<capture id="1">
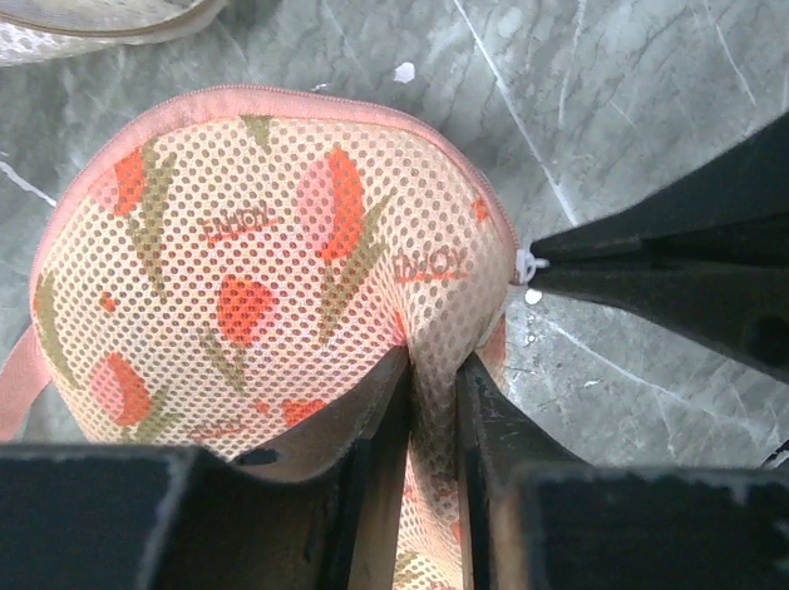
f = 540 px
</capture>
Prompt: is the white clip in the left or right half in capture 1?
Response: Right

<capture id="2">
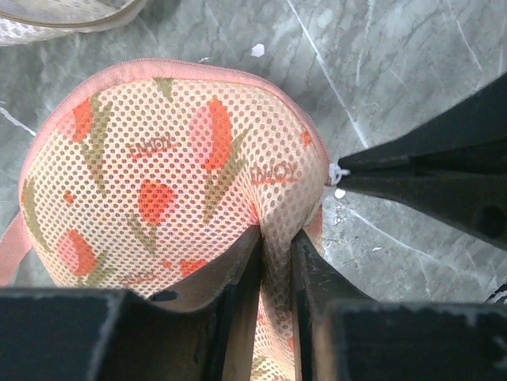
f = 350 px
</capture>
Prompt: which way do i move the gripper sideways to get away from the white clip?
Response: Left

